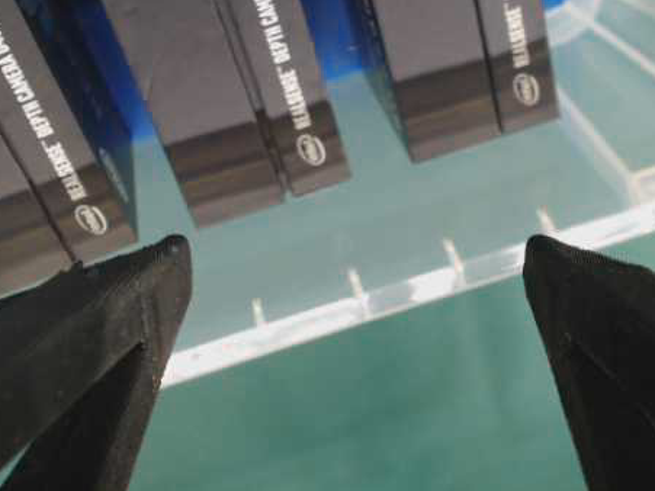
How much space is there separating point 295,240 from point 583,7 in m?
0.168

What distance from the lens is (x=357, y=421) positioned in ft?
1.688

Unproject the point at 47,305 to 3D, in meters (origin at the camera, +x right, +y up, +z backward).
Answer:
(-0.037, -0.008, -0.123)

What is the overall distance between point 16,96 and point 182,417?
254 millimetres

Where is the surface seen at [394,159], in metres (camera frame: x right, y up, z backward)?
(0.024, 0.031, -0.331)

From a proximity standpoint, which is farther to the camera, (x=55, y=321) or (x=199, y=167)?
(x=199, y=167)

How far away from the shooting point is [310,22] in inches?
14.65

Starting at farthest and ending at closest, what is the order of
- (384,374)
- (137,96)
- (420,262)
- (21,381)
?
(384,374) > (137,96) > (420,262) > (21,381)

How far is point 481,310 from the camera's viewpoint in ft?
1.609

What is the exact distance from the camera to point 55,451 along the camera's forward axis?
133 mm

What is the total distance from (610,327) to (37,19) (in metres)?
0.223

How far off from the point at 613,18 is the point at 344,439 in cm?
27.5

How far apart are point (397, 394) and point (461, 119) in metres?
0.241

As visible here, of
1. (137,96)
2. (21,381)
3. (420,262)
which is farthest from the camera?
(137,96)

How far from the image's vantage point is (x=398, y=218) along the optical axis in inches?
11.87

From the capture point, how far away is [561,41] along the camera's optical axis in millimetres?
378

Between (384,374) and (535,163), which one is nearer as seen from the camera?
(535,163)

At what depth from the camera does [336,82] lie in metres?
0.387

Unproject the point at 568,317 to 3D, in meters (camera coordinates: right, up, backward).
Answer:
(0.036, -0.011, -0.137)

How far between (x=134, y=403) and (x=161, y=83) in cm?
16.1

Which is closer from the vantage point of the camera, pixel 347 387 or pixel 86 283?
pixel 86 283

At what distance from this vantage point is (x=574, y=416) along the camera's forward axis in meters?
0.138

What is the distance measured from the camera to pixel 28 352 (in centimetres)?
10.6
